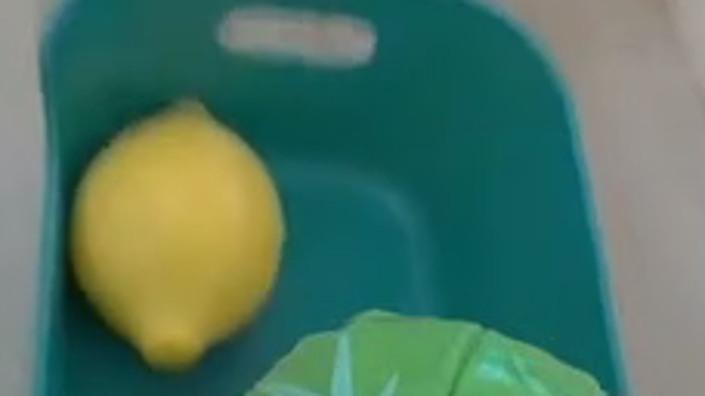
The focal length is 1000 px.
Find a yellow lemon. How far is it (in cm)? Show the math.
Location: (174, 233)
Edges: (96, 153), (256, 313)
Span in pixels = √((256 − 96)² + (313 − 153)²) = 226 px
Real span ≈ 4.6 cm
Depth = focal length × real span / span in pixels = 1000 × 4.6 / 226 = 20.4 cm
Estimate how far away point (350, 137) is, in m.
0.24
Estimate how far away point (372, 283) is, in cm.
24.3
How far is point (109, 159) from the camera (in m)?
0.20
